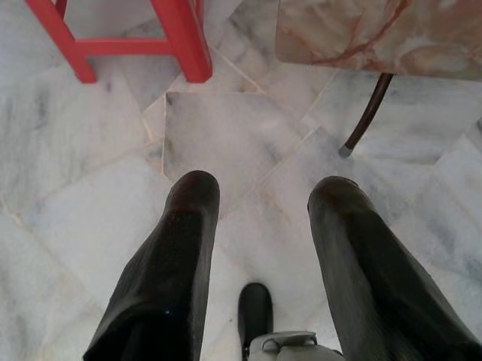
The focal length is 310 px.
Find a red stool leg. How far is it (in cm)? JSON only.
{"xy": [178, 15], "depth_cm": 56.6}
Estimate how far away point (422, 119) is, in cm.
72.7
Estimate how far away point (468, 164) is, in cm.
70.3
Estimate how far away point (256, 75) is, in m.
0.761
